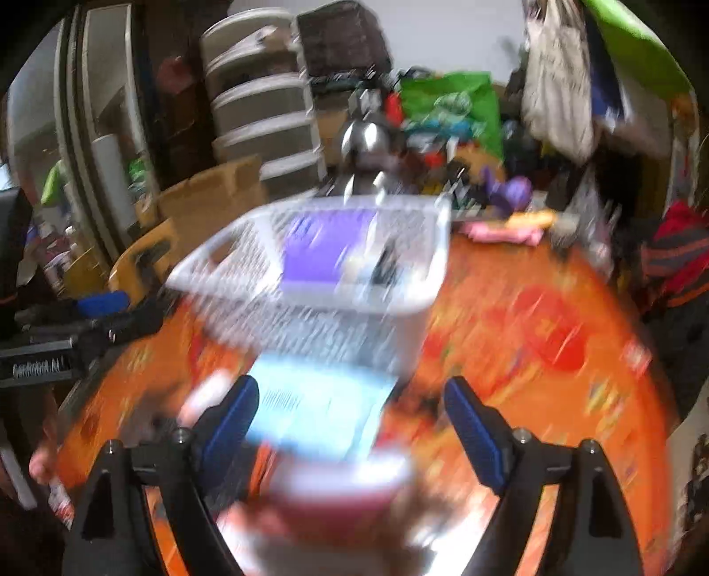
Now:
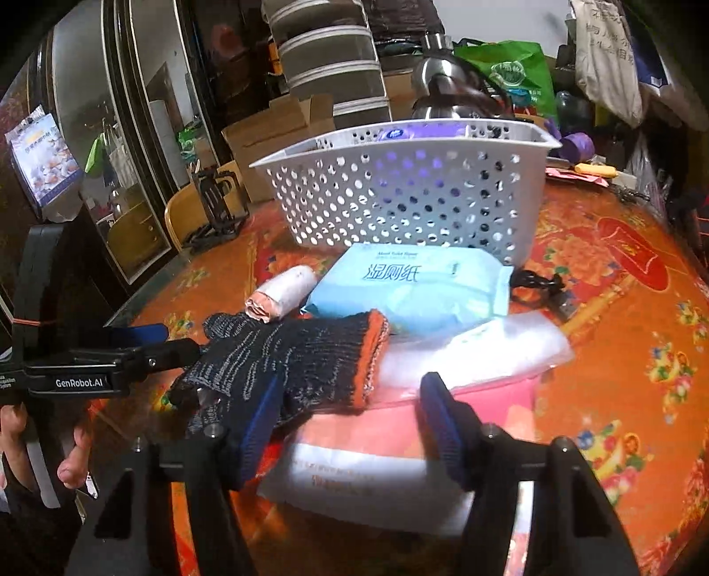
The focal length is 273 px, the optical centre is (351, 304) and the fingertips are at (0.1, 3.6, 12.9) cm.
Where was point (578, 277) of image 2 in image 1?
[472, 376]
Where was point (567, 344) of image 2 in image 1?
[423, 467]
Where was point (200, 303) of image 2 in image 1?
[145, 393]
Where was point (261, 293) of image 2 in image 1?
[187, 407]
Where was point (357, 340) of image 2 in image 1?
[249, 469]
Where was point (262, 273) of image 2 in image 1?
[193, 368]
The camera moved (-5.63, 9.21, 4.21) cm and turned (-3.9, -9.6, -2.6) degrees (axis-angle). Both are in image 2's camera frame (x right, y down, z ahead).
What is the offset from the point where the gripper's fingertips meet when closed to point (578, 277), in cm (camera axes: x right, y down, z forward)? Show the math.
In image 1: (472, 376)
Lens distortion: too large to triangulate
Depth: about 19.6 cm
Right of the camera: about 22.2 cm
Down from the camera: about -2.7 cm
Offset = (right, down, depth) - fingertips = (22.2, -2.7, 19.6) - (0.1, 3.6, 12.9) = (22.1, -6.3, 6.7) cm
Between the fingers? no
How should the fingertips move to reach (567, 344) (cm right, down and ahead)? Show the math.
In image 1: (423, 467)
Lens distortion: too large to triangulate
Depth: about 12.3 cm
Right of the camera: about 12.8 cm
Down from the camera: about 2.4 cm
Offset = (right, down, depth) - fingertips = (12.8, 2.4, 12.3) - (0.1, 3.6, 12.9) = (12.7, -1.2, -0.6) cm
Between the fingers? no
